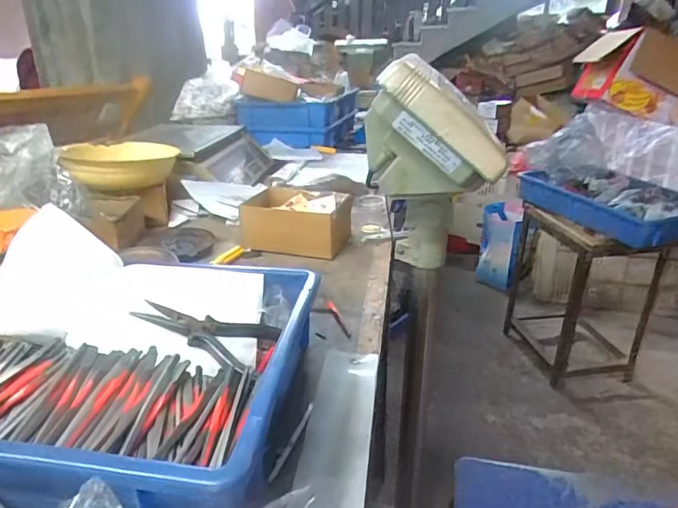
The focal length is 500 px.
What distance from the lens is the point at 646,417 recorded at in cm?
134.0

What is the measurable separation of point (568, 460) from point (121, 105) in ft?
4.311

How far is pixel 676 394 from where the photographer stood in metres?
1.429

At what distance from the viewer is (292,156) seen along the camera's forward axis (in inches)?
48.51

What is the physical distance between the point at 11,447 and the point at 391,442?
1.062 meters

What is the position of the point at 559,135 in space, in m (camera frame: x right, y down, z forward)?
(0.626, -0.335, 1.438)

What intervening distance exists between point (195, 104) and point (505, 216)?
1302mm

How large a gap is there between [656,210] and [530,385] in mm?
610

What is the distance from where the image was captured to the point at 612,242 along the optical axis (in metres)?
1.222

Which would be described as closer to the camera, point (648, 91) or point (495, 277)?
point (648, 91)

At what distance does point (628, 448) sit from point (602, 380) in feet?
0.802

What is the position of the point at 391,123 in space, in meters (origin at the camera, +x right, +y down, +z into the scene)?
(0.052, -0.132, 0.504)

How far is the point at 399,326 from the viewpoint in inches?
65.97

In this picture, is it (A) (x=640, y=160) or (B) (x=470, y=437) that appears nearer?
(B) (x=470, y=437)

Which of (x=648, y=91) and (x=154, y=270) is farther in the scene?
(x=648, y=91)

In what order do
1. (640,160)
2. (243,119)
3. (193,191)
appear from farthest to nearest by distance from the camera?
(640,160), (243,119), (193,191)

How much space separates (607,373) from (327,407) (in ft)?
4.263

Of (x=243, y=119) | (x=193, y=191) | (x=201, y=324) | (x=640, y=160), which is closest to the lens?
(x=201, y=324)

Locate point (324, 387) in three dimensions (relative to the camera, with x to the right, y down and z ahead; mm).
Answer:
(-14, 123, 457)

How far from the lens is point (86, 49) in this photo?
1.170 metres

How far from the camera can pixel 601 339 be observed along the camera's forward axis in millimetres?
1676

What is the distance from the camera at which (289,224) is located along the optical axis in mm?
703

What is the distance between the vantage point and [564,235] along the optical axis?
1.362 metres
